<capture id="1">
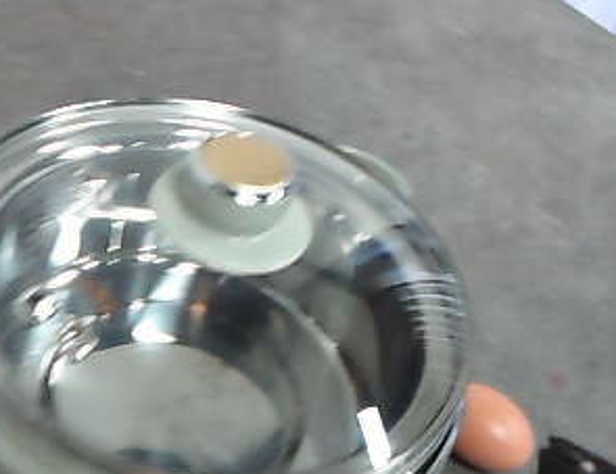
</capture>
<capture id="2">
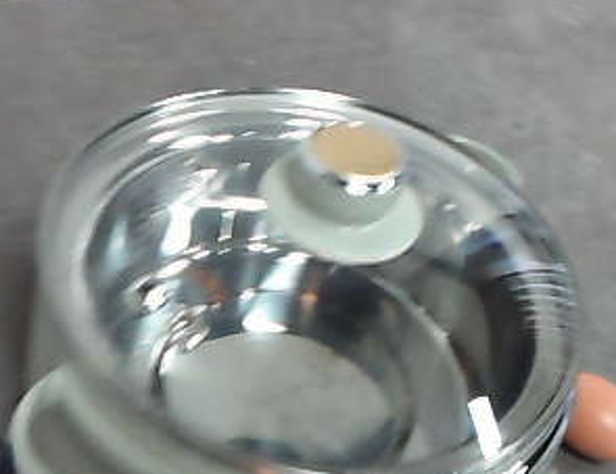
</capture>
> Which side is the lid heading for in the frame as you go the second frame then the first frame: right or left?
Left.
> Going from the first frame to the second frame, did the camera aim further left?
Yes.
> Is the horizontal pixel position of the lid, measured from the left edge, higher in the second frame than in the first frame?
Yes.
